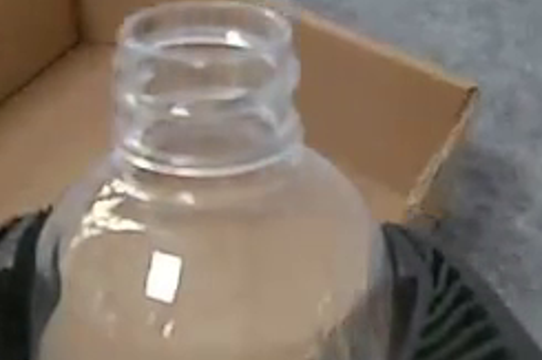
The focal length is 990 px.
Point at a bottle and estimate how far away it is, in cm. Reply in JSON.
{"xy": [213, 305], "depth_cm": 11.0}
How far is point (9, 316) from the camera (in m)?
0.114
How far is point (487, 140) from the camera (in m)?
0.363
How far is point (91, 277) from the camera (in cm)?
11.2
